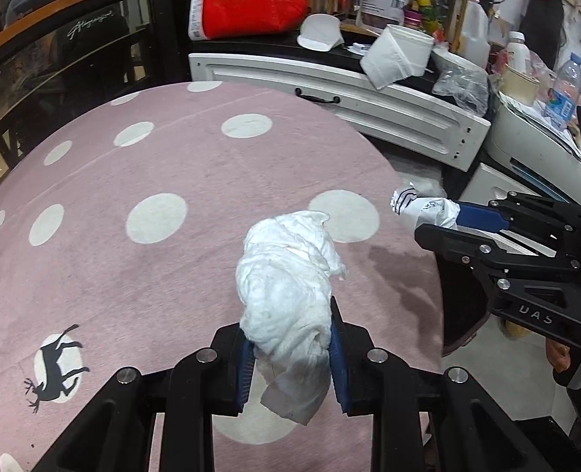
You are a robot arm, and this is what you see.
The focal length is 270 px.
### Is the crumpled white tissue wad located at <288, 289> less than 46 mm from the camera?
[A] No
[B] Yes
A

### Kindly provide the distance between the pink polka-dot table located at <139, 263> and the spot at <321, 424>.
[A] 386 mm
[B] 203 mm
[C] 735 mm
B

### what is distance of the pink polka-dot table located at <139, 263> to the camera
[A] 221 mm
[B] 325 mm
[C] 151 mm
[D] 477 mm
A

